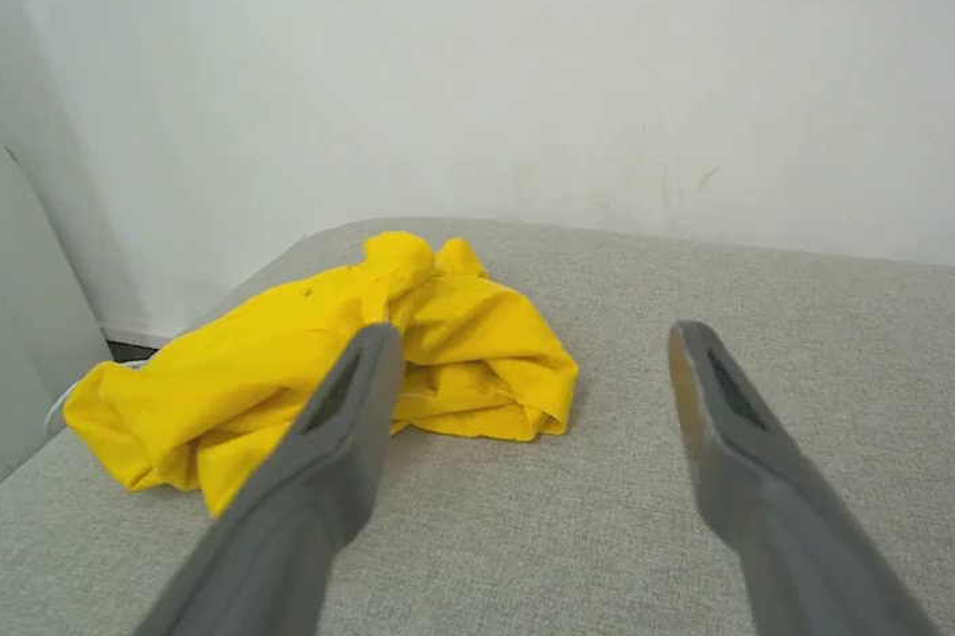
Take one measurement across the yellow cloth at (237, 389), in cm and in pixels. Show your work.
True span ≈ 21.7 cm
Opposite edges: (72, 429), (540, 316)
Apparent span = √((540 − 72)² + (429 − 316)²) = 481 px
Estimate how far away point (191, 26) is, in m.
0.705
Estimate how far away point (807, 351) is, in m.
0.351
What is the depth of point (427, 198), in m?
0.735
